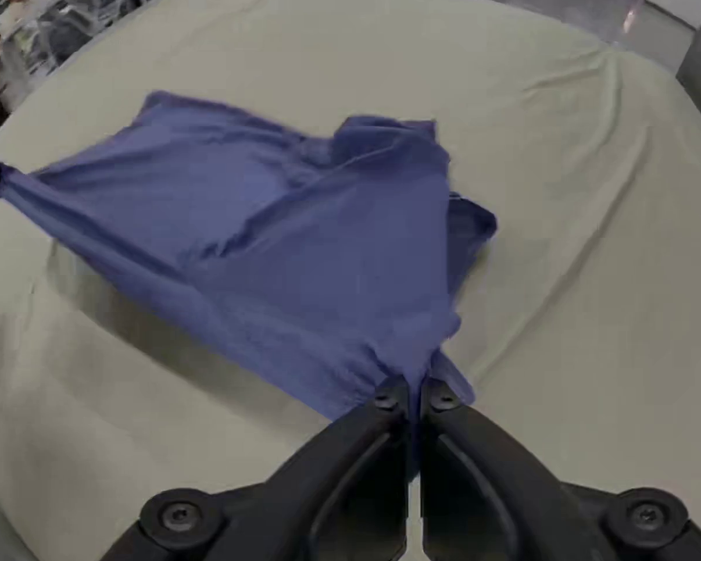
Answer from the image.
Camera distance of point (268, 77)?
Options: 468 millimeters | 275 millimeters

468 millimeters

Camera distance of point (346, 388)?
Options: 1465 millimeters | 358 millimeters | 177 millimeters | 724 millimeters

177 millimeters

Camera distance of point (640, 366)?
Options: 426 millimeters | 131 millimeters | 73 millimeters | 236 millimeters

236 millimeters

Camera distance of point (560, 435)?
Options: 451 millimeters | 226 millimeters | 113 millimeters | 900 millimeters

226 millimeters

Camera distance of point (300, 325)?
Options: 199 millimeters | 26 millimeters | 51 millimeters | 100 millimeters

199 millimeters

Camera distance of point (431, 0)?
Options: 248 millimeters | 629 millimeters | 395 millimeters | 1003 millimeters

629 millimeters

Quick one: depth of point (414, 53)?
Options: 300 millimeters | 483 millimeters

483 millimeters

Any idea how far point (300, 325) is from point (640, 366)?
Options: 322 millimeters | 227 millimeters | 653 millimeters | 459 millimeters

322 millimeters

